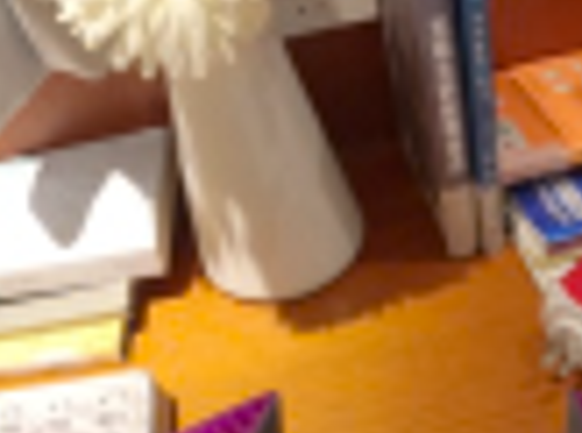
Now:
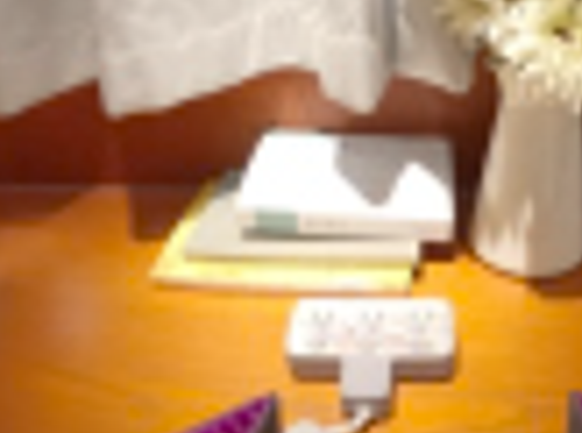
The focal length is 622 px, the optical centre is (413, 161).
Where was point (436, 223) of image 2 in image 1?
[139, 254]
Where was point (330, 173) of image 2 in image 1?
[24, 213]
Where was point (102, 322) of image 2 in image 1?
out of view
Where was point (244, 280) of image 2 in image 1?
out of view
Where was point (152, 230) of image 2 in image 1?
out of view
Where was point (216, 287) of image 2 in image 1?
out of view
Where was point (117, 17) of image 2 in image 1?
out of view
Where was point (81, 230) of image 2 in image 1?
out of view
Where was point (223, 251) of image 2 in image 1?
out of view
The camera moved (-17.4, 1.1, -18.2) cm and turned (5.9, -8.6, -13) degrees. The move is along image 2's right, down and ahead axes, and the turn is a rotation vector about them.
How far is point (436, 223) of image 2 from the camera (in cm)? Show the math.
In image 1: (139, 254)
Lens distortion: too large to triangulate
Depth ≈ 61.8 cm
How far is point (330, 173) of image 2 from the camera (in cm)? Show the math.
In image 1: (24, 213)
Lens distortion: too large to triangulate
Depth ≈ 66.8 cm
